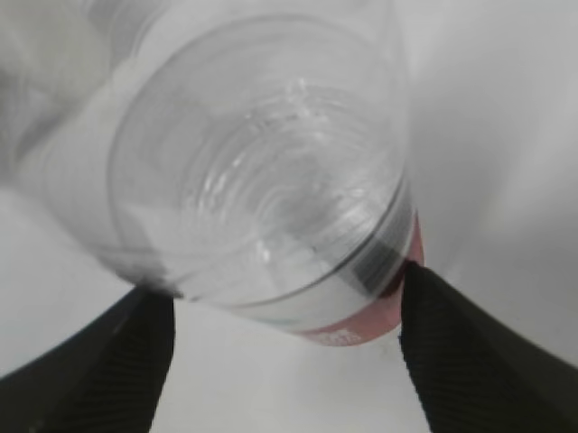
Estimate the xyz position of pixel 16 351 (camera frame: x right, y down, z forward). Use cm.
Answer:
(-14.6, 8.0, 23.7)

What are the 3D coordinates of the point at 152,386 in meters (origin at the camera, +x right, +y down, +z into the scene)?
(-0.032, 0.042, 0.101)

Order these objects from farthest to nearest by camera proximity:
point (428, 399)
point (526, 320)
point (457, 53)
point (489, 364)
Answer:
point (457, 53) → point (526, 320) → point (428, 399) → point (489, 364)

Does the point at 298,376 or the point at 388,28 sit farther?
the point at 388,28

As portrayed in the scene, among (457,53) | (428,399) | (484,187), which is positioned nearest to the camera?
(428,399)

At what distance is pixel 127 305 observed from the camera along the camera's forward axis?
0.315 ft

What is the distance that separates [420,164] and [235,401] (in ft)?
0.444

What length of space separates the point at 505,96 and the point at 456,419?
16.5 cm

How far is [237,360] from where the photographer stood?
19.9 cm

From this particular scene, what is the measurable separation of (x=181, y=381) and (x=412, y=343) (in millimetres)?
129

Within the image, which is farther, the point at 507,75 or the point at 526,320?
the point at 507,75

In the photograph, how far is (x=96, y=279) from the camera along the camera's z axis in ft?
0.794

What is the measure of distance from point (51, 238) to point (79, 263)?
30 millimetres

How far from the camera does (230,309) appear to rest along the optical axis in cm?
21.1

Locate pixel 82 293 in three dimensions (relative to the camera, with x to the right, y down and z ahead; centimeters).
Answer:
(-11.1, 5.0, 23.9)

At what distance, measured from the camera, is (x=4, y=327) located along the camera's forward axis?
0.246 m

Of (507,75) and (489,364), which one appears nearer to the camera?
(489,364)

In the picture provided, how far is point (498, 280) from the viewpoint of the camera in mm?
180

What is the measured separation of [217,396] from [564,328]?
0.469 ft

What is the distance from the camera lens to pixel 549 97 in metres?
0.202

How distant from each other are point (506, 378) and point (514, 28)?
20.1 centimetres

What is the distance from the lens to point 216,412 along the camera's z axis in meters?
0.194

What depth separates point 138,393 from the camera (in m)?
0.094
